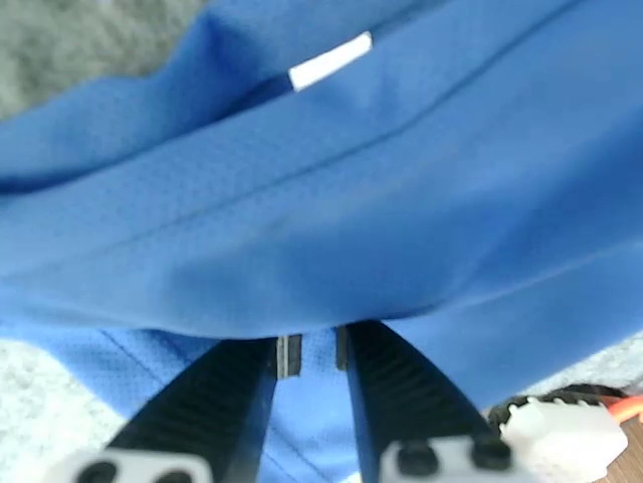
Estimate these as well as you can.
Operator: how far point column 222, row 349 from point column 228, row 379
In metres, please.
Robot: 0.012 m
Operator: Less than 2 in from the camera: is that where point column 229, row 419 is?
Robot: no
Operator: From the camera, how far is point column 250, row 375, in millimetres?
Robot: 101 mm
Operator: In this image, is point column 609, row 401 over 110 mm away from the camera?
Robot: yes
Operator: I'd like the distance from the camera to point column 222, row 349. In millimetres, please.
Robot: 109 mm
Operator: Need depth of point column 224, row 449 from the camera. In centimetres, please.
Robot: 8.0 cm
